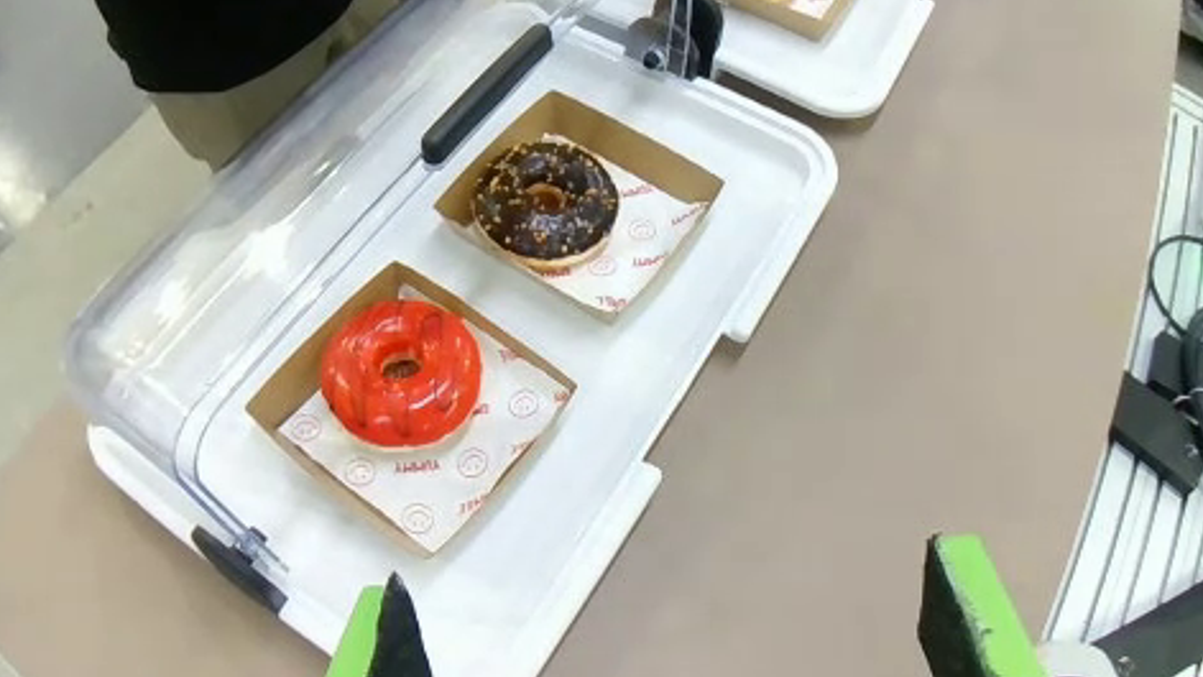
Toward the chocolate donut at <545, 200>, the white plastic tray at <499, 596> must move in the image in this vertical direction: up.
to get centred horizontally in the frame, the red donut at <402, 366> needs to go right.
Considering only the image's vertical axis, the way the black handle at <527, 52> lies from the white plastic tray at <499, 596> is up.
